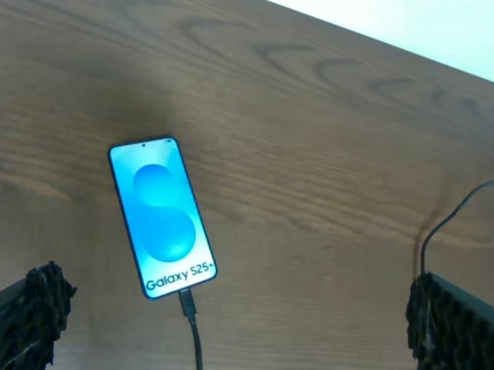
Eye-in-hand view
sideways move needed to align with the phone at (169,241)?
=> About 0.07 meters left.
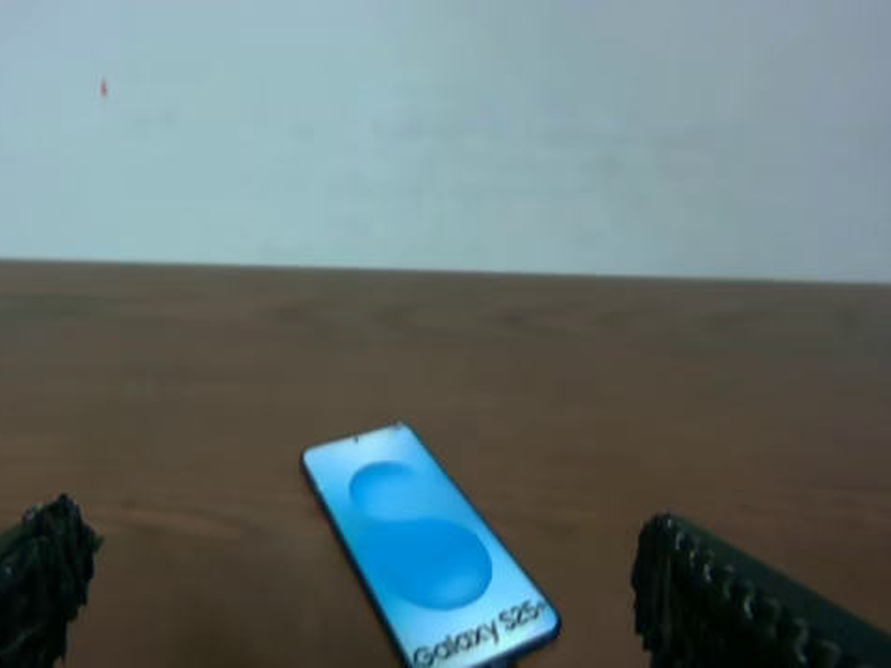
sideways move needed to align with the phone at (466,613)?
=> About 0.05 meters right.
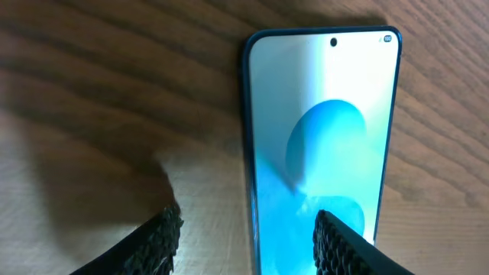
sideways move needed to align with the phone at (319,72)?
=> About 0.03 meters right.
